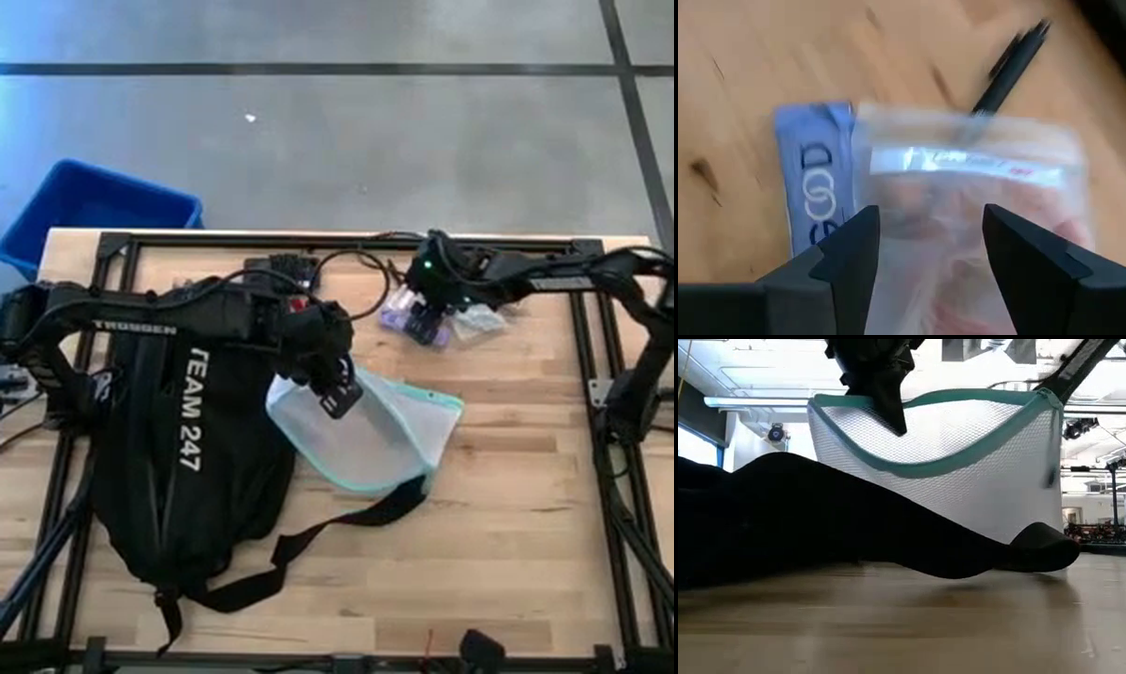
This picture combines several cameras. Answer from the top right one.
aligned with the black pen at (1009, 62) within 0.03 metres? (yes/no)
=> No.
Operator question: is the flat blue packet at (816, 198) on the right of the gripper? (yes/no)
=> No.
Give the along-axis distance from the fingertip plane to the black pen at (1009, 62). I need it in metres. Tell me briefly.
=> Approximately 0.064 metres.
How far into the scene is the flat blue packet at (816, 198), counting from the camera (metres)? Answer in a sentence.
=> It's 0.127 metres away.
